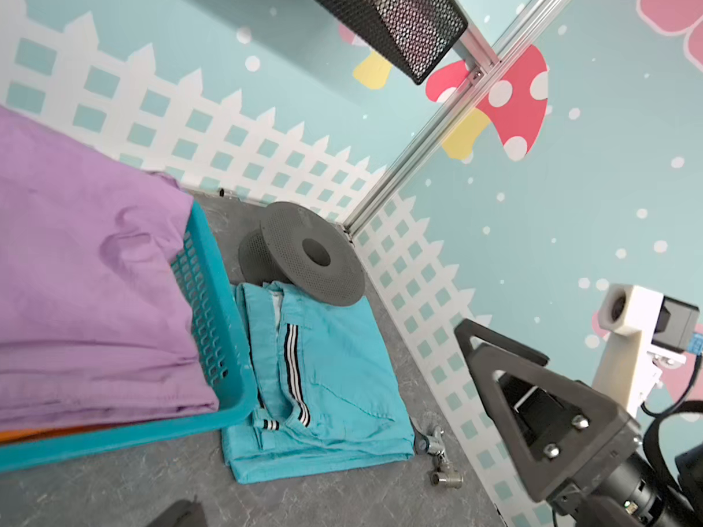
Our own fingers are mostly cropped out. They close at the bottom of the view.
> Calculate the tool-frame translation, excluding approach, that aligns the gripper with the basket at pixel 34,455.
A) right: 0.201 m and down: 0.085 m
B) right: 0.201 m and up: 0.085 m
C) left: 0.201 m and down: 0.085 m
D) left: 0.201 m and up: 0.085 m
C)
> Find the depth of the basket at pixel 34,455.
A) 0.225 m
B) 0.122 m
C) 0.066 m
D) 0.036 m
A)
